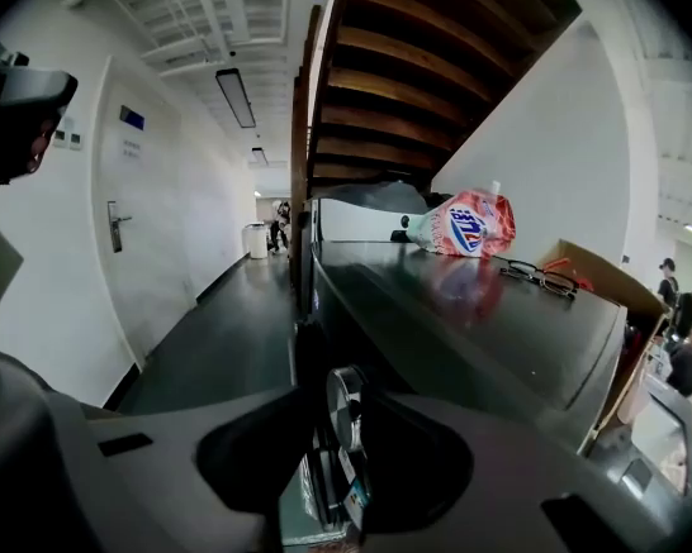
**Which is further off, the point at (192, 387) or the point at (472, 308)?
a) the point at (192, 387)
b) the point at (472, 308)**
a

**How much farther than the point at (340, 299) is the point at (173, 167) from the camera?
a) 82.9 in
b) 46.7 in**
b

**The point at (294, 308) or the point at (407, 376): which one is farther away from the camera?
a) the point at (294, 308)
b) the point at (407, 376)**
a

**Report the depth value at the point at (262, 384).
a) 22.8 in
b) 38.2 in**
b

**How long would a straight line from the point at (472, 308) to the point at (340, 299) be?
a) 1.1 in
b) 2.2 in
c) 4.7 in
d) 9.7 in**
c

**How far is the point at (192, 387) from the point at (173, 167)?
a) 79.0 in
b) 16.8 in
c) 36.5 in**
a

